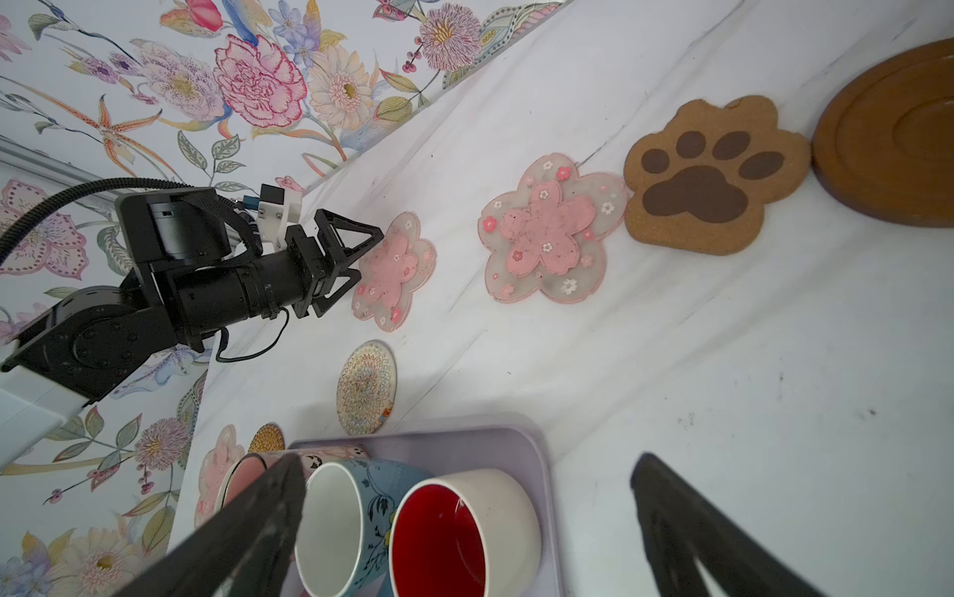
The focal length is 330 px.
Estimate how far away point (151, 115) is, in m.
0.569
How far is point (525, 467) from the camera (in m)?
0.271
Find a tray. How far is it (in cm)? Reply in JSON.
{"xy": [501, 446], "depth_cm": 28.7}
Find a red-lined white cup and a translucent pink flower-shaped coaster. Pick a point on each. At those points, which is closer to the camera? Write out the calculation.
Red-lined white cup: pixel (465, 529), depth: about 28.0 cm
Translucent pink flower-shaped coaster: pixel (544, 227), depth: about 33.2 cm
Comparison: 28.0 < 33.2
Closer: red-lined white cup
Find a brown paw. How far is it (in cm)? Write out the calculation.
Pixel: (720, 164)
Edge pixels: (664, 128), (758, 230)
Apparent span = sqrt((758 - 664)^2 + (230 - 128)^2) = 139 px
Actual span: about 11.0 cm
Distance = focal length * actual span / apparent span = 330 * 11.0 / 139 = 26.1 cm
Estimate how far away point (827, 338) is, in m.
0.199
